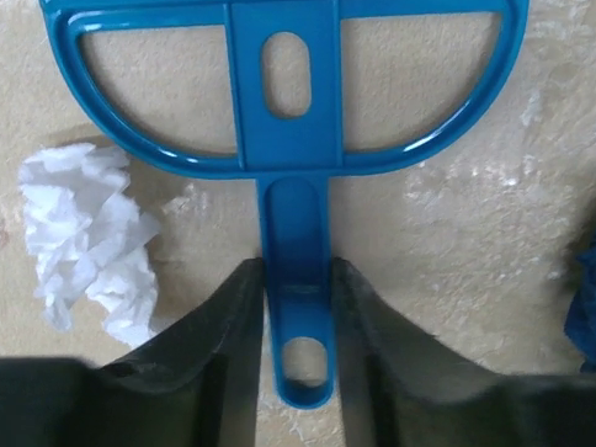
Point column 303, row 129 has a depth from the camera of 0.130 meters.
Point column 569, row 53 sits 0.122 meters from the camera.
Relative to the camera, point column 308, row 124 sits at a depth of 0.129 meters.
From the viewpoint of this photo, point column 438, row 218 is 0.143 meters away.
